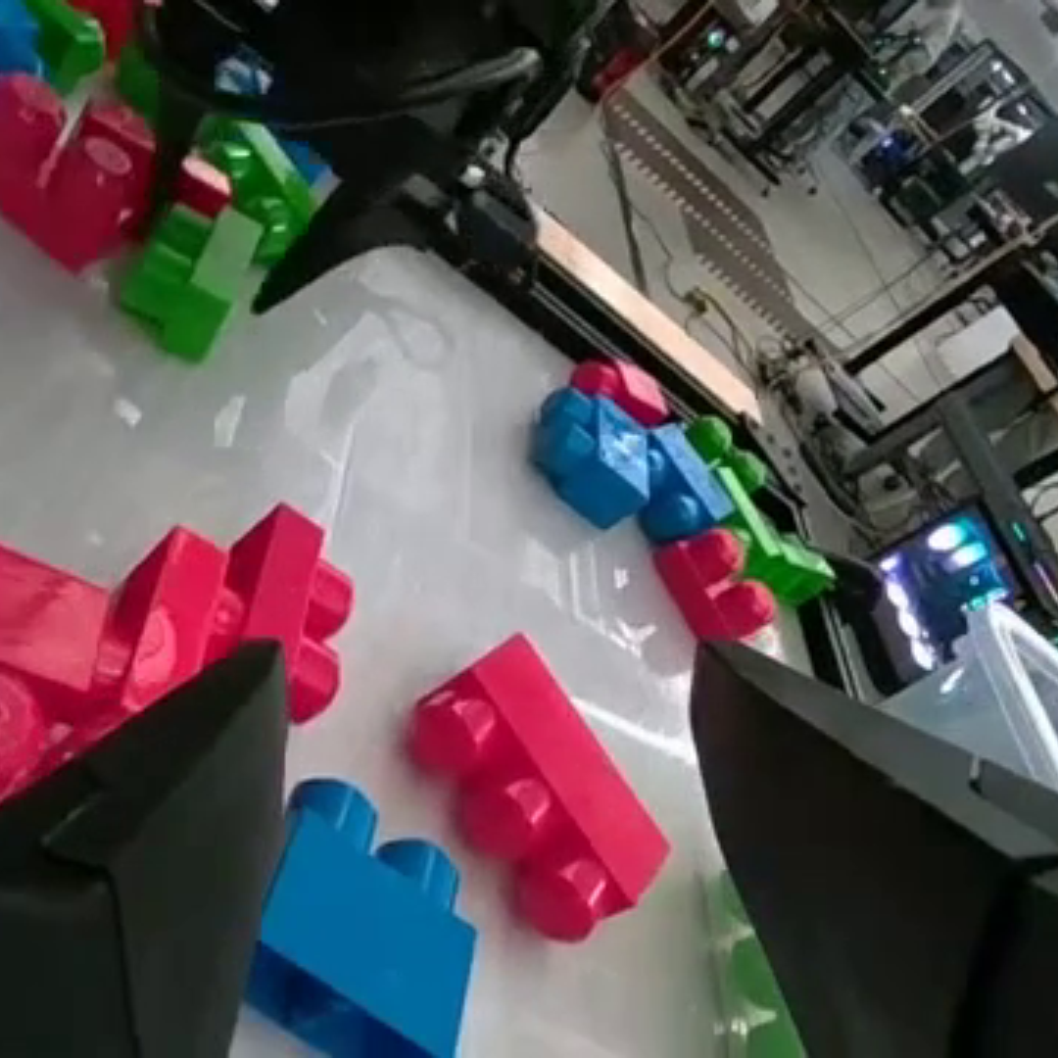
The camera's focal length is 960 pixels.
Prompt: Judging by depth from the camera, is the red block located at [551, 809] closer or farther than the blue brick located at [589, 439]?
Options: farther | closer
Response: closer

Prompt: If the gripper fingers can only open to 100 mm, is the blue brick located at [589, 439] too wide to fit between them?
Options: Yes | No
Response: No

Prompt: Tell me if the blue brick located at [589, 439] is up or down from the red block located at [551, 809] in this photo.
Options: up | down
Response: up

